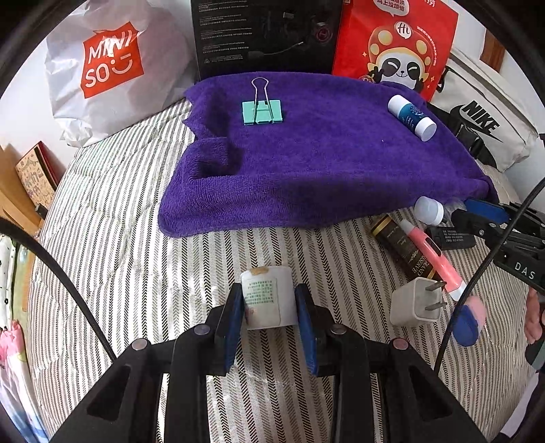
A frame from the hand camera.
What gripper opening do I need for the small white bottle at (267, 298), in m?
0.026 metres
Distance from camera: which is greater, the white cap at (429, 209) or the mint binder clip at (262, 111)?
the mint binder clip
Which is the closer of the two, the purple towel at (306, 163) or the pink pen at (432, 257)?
the pink pen
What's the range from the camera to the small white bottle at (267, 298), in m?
0.098 metres
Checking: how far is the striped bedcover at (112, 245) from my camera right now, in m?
0.138 metres
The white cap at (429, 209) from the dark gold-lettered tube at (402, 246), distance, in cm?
4.8 centimetres
